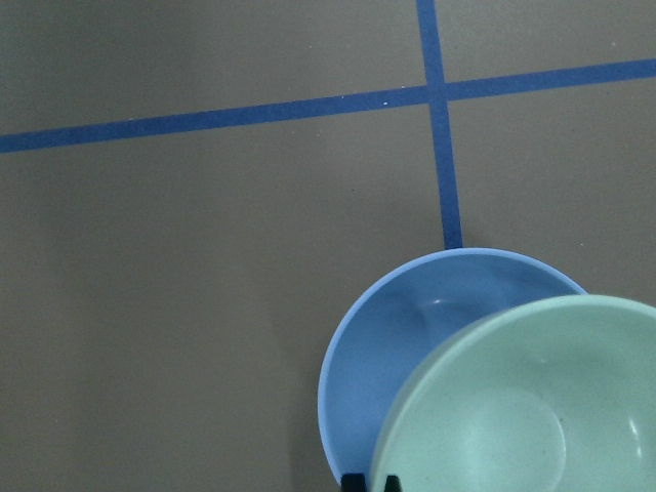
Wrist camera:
nearest to cam (the spot at pixel [482, 381]|the spot at pixel [291, 110]) - The spot at pixel [482, 381]
depth to the spot at pixel [328, 100] - 26.4 centimeters
depth to the spot at pixel [223, 189] - 26.5 centimeters
the spot at pixel [212, 295] depth from viewpoint - 26.5 centimeters
distance from camera to the spot at pixel [637, 79] - 25.8 centimeters
the spot at pixel [252, 67] z distance from camera - 26.5 centimeters
real distance the spot at pixel [291, 110] to the spot at pixel [212, 295] - 11.3 centimeters
